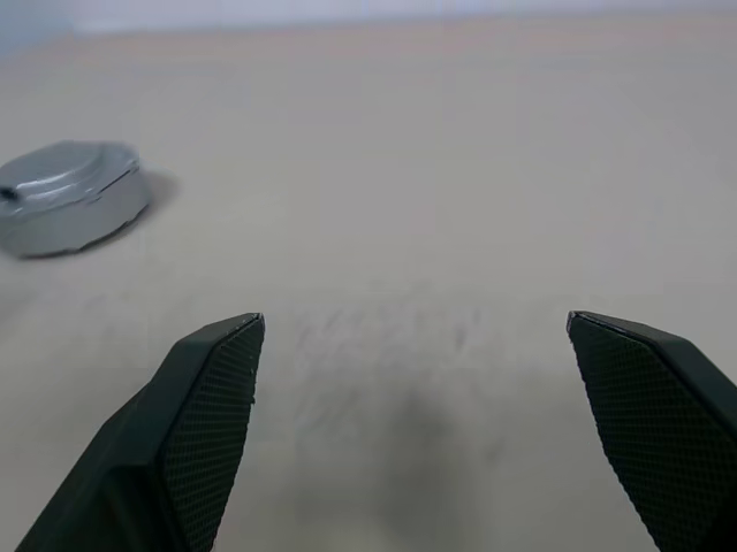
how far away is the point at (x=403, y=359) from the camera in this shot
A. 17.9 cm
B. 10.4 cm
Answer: A.
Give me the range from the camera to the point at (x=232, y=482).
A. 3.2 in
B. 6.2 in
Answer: A.
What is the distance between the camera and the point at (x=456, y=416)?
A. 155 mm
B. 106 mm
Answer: A.
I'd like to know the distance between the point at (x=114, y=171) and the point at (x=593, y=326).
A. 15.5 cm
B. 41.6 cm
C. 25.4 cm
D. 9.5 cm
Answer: C.
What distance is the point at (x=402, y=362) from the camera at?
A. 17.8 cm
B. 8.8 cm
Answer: A.
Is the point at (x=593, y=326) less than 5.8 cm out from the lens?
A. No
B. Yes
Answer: A.
